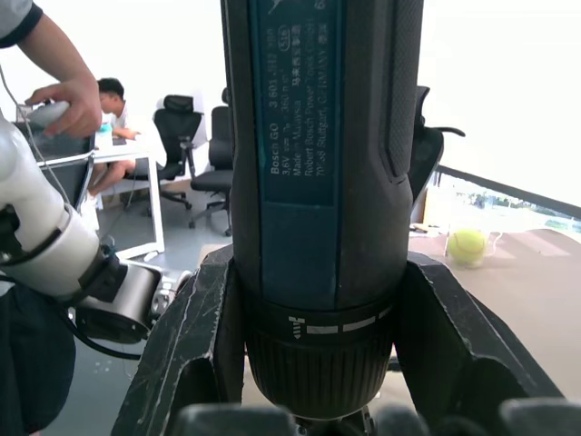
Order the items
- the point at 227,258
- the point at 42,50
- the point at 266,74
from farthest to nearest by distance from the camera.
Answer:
the point at 42,50 > the point at 227,258 > the point at 266,74

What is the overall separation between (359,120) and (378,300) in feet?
0.12

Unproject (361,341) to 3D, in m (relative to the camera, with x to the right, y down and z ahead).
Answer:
(0.015, 0.028, 0.077)

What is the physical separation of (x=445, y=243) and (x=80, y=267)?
66.4 centimetres

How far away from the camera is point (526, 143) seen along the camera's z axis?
3.003ft

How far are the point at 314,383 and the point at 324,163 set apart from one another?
5.1 cm

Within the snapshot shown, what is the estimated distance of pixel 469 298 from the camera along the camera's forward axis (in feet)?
0.22

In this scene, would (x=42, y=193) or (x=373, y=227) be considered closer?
(x=373, y=227)

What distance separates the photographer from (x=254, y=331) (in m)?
0.08

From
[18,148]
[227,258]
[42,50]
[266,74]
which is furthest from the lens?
[42,50]

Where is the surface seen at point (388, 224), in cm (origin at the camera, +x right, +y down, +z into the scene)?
(1.9, 0.2, 6.8)

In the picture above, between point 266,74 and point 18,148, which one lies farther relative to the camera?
point 18,148

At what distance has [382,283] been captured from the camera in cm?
7.3

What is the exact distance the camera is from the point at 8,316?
25.05 inches

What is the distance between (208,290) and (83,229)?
0.28 metres

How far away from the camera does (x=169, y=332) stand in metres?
0.06

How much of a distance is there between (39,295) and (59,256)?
2.18 inches

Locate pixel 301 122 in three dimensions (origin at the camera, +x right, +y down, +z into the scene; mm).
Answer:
(2, -16, 61)

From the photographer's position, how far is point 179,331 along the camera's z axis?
6.2 cm

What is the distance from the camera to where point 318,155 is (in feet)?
0.20

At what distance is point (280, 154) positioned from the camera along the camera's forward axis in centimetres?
6.3

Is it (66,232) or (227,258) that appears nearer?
(227,258)
